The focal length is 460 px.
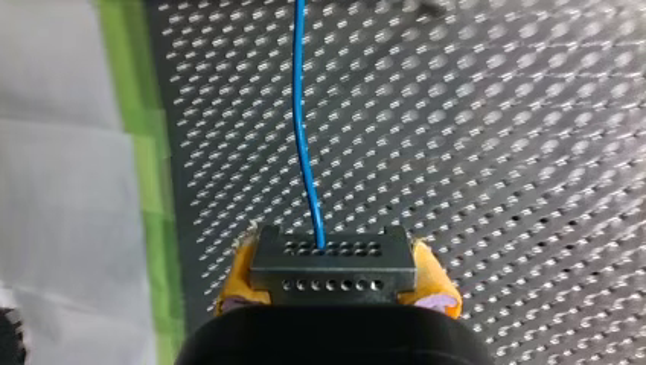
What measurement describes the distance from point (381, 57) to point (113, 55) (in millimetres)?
253

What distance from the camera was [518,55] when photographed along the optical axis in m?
0.319

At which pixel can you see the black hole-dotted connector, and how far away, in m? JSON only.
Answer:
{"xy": [335, 259], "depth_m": 0.124}

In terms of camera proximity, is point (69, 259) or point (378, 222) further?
point (69, 259)

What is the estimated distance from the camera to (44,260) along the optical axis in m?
0.567

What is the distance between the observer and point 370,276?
0.120 meters

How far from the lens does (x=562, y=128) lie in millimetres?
325

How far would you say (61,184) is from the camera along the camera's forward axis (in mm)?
509

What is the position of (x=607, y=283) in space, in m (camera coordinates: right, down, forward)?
(0.214, 0.067, 0.349)

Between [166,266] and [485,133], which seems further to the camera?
[166,266]

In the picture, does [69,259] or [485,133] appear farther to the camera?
[69,259]

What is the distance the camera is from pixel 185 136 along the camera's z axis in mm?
431

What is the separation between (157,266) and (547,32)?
0.424 metres

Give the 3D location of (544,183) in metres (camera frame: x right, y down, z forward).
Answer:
(0.162, -0.009, 0.340)

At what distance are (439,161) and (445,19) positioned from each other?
105 millimetres

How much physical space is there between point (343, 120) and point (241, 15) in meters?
0.119

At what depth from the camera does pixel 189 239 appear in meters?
0.471

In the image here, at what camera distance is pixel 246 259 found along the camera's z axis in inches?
5.27
